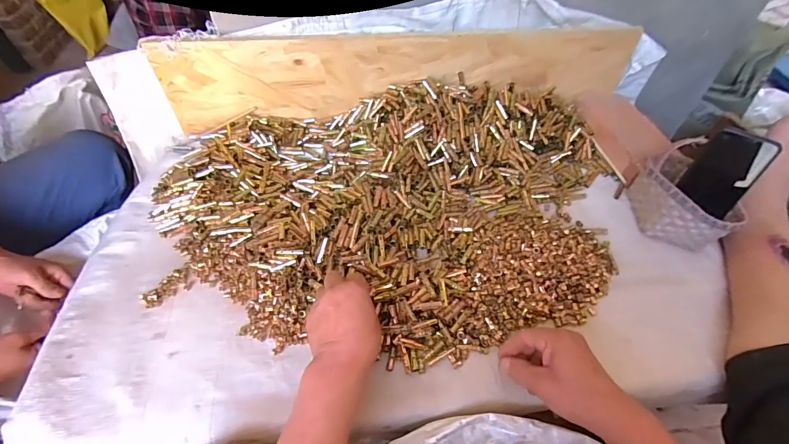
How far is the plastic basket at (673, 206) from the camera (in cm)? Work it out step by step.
Edge pixels: (656, 156), (702, 249)
Physical span ≈ 16.3 cm
Apparent span = √((702 - 656)² + (249 - 156)²) = 104 px
Focal length ≈ 380 px
Depth = focal length · physical span / apparent span = 380 · 16.3 / 104 = 59.6 cm
